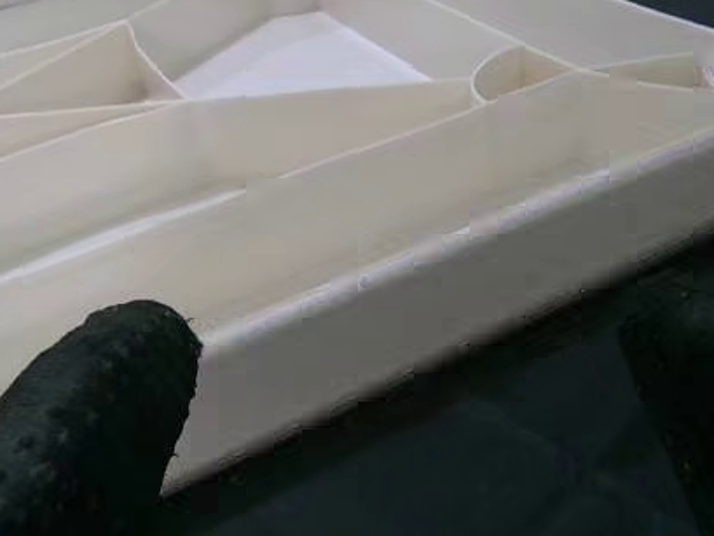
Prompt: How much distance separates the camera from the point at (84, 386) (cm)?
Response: about 7.1 cm

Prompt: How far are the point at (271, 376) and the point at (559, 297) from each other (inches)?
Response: about 2.8 in

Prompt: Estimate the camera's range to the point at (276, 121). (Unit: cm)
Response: about 21.5 cm

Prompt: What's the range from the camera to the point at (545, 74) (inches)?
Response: about 8.4 in

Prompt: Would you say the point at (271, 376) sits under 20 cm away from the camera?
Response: yep

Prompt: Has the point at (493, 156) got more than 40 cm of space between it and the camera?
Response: nope

